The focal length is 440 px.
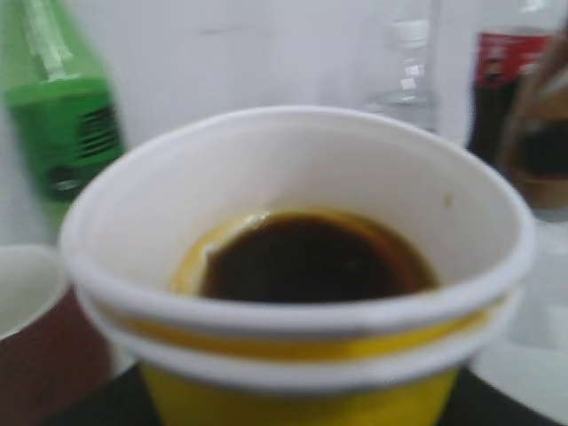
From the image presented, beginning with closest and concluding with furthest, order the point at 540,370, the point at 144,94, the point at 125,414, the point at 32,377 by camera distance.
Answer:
the point at 125,414 → the point at 32,377 → the point at 540,370 → the point at 144,94

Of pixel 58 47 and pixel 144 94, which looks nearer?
pixel 58 47

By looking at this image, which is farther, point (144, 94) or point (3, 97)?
point (144, 94)

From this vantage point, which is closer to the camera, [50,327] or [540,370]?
[50,327]

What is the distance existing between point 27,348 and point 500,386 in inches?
9.21

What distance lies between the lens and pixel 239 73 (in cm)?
40.9

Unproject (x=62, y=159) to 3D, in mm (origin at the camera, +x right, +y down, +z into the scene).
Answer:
(-129, -23, 257)

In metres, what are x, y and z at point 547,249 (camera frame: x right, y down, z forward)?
(0.201, 0.039, 0.336)

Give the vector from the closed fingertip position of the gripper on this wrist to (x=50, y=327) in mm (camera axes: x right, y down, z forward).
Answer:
(-102, 19, 66)

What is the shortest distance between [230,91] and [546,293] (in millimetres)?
303

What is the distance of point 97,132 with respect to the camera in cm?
25.7

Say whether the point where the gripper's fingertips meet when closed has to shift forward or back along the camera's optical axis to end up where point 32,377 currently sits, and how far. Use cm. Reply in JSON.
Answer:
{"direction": "forward", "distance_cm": 6.3}

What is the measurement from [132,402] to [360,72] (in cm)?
46.5

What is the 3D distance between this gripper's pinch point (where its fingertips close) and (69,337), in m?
0.125

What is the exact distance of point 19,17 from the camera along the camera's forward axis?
24.4 cm

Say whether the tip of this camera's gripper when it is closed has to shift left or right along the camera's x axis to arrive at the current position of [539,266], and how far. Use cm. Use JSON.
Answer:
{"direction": "right", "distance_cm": 18.2}

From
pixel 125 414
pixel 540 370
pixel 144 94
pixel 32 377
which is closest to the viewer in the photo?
pixel 125 414

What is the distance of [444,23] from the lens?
52.7 centimetres

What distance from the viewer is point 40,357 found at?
0.184m

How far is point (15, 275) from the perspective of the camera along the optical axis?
0.769 feet

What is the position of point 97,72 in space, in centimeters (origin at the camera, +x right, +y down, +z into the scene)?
(-11.0, -7.4, 25.9)

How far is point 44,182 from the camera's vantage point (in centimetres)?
26.5

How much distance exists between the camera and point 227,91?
16.16 inches

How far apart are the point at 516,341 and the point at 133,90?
335mm

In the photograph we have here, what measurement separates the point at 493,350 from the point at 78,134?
0.273 metres

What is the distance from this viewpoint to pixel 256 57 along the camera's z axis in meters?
0.412

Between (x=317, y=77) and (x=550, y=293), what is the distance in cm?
28.7
